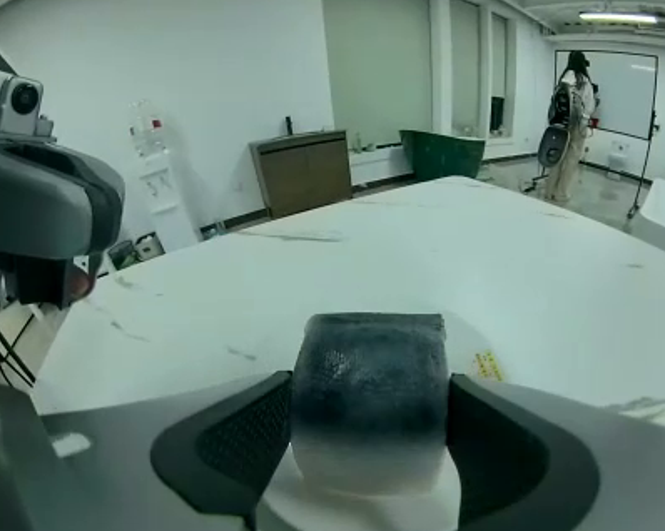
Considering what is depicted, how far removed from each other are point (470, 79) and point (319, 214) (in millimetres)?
4310

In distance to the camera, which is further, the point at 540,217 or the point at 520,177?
the point at 520,177

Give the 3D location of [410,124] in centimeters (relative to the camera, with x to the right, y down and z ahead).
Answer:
(100.9, -192.2, 301.1)

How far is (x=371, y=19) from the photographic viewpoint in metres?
2.158

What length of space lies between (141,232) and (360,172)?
2444mm

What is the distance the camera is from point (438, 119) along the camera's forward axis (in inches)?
119.14

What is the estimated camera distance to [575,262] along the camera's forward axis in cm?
19.8

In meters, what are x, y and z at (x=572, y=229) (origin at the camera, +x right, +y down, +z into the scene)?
(0.319, -0.046, 0.246)

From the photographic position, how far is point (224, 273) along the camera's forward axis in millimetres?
285

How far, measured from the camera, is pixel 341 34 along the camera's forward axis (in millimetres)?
2168

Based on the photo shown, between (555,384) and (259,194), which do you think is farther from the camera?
(259,194)

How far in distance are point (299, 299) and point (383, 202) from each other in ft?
0.803

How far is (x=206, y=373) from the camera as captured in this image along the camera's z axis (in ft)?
0.569

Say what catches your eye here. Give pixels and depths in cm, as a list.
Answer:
- small yellow tag (485, 366): 14.1 cm

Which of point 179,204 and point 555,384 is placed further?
point 179,204

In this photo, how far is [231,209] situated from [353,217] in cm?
244.8

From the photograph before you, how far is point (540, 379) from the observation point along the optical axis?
0.401ft

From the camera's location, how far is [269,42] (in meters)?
1.888
